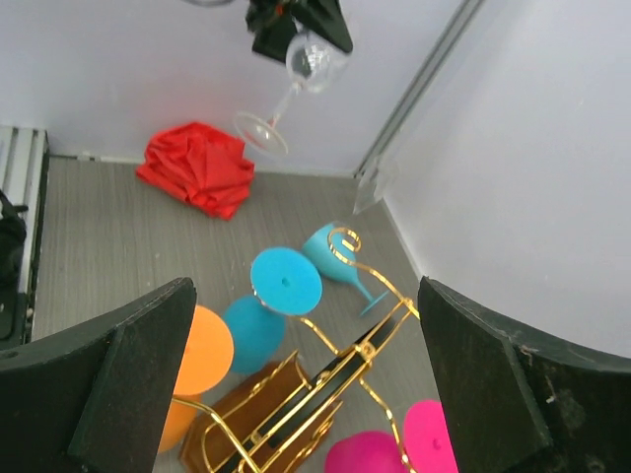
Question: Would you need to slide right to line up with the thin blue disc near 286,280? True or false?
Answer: False

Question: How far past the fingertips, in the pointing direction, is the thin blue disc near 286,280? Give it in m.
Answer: Roughly 0.136 m

